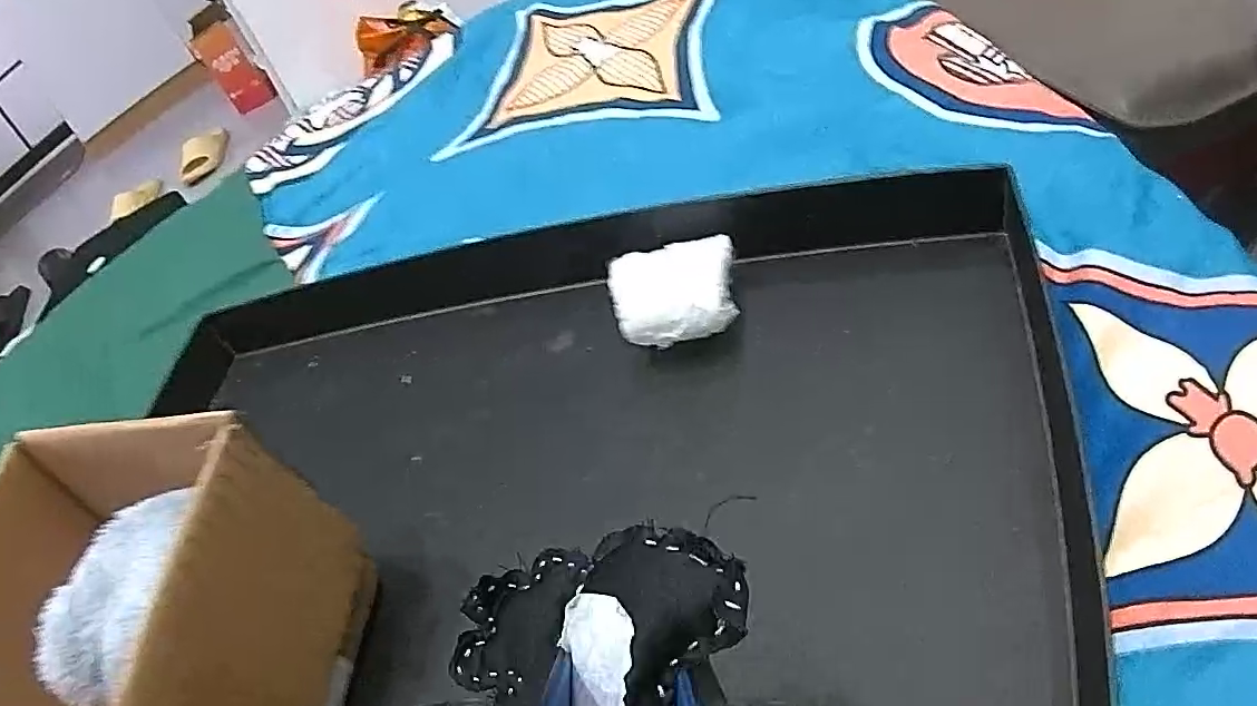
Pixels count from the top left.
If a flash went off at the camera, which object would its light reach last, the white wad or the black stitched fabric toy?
The white wad
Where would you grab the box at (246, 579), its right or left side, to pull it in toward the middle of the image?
Right
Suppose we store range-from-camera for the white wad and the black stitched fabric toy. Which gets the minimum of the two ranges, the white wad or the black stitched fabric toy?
The black stitched fabric toy
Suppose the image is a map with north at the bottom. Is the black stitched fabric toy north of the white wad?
Yes
